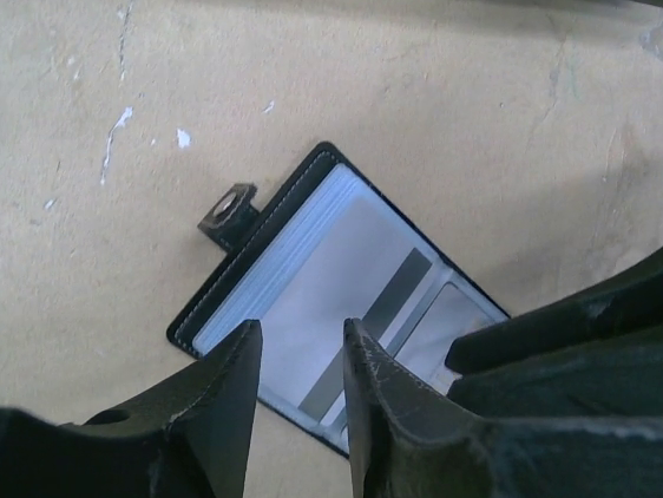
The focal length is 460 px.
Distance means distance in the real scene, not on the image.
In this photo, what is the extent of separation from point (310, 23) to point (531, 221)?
0.483 feet

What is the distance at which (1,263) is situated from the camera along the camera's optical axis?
0.16m

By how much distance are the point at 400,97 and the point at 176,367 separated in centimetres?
15.1

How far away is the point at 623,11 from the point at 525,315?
7.71 inches

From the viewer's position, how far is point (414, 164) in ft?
0.70

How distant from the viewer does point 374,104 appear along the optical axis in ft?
0.67

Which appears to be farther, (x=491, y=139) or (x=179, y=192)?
(x=491, y=139)

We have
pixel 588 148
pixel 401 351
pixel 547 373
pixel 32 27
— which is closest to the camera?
pixel 547 373

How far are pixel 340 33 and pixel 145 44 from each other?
3.11 inches

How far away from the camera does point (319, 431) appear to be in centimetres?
20.0

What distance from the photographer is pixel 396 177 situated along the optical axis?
0.21 m

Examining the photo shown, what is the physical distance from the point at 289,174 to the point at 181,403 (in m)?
0.13

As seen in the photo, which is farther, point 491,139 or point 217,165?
point 491,139

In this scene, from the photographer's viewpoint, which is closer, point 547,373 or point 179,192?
point 547,373

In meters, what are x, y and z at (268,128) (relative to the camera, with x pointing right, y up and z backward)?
(-0.026, 0.049, -0.188)

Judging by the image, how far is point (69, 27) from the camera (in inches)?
6.30

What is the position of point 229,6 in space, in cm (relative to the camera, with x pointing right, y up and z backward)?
(-4.0, 9.5, -17.8)

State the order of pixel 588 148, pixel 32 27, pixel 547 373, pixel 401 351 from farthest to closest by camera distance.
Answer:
pixel 588 148
pixel 401 351
pixel 32 27
pixel 547 373

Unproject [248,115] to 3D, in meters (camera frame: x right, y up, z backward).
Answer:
(-0.034, 0.054, -0.185)

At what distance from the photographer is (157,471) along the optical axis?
51mm

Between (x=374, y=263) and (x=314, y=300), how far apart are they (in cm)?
3.1

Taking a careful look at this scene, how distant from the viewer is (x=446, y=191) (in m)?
0.22

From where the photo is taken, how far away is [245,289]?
18.3 centimetres
